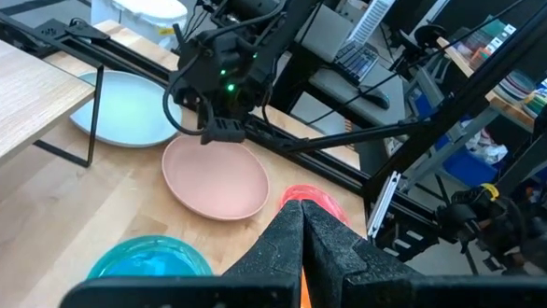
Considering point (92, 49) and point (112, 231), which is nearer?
point (112, 231)

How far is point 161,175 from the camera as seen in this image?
0.497 meters

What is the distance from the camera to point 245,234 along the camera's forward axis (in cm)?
49.5

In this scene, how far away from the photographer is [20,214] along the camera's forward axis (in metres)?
0.362

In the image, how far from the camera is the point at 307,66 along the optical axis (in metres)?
0.909

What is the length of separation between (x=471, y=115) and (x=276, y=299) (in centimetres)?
260.9

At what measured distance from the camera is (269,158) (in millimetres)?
665

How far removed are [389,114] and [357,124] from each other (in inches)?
5.62

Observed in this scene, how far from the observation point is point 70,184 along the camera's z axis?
417 millimetres

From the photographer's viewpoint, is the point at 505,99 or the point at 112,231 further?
the point at 505,99

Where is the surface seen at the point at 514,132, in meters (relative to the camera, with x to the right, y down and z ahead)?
(1.885, -0.171, 2.345)

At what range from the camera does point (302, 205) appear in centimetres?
9.7

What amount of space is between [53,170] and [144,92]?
0.231 meters

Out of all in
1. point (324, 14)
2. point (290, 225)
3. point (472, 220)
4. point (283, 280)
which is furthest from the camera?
point (324, 14)

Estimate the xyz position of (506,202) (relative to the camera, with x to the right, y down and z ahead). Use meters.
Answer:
(0.514, 0.106, 0.659)

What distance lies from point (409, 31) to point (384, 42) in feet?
1.141

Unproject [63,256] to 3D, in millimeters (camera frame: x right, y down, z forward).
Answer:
(-249, 122, 353)

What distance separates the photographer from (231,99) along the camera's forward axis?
0.472m

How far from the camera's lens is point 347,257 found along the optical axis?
63mm

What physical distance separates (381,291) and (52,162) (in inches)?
19.83

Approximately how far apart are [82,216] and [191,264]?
157 mm

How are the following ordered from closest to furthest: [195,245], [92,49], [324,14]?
[195,245], [92,49], [324,14]

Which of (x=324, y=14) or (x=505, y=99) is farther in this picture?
(x=505, y=99)
